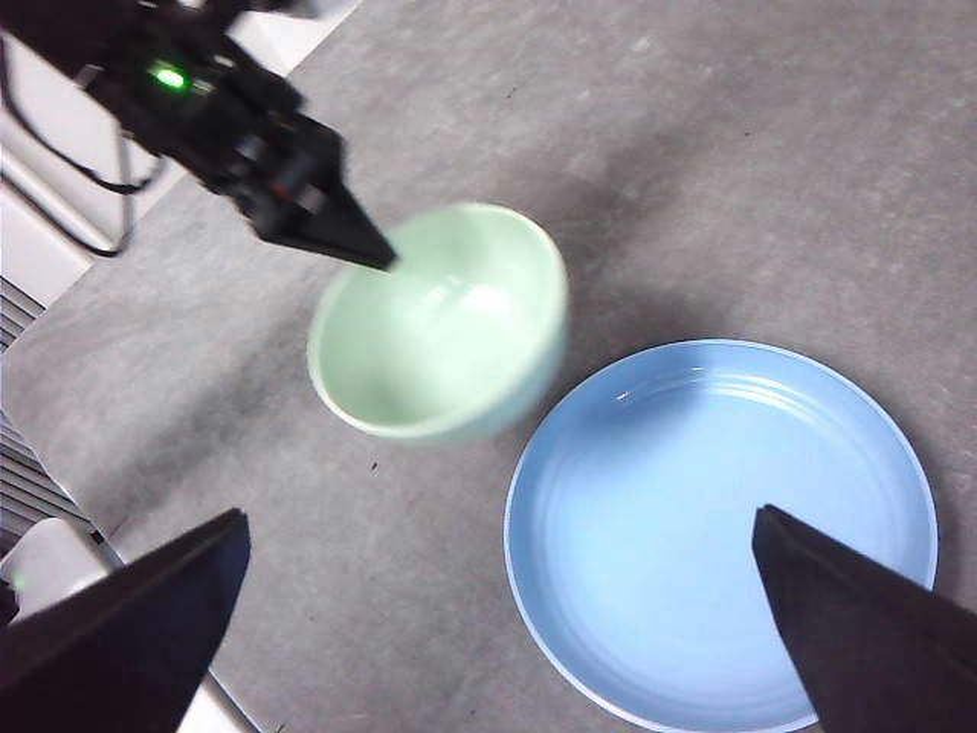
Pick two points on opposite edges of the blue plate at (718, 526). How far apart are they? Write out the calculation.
Real size ≈ 19.8 cm
Edges: (576, 688), (846, 379)
Size in the image = √((846 − 576)² + (688 − 379)²) = 410 px
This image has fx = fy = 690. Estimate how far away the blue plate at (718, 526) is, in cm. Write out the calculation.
Distance = focal length × real size / size in the image = 690 × 19.8 / 410 = 33.3 cm
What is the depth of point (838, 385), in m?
0.345
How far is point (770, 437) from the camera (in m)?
0.362
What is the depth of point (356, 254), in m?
0.363
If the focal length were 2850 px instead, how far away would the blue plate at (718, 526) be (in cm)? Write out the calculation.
Distance = focal length × real size / size in the image = 2850 × 19.8 / 410 = 137.6 cm
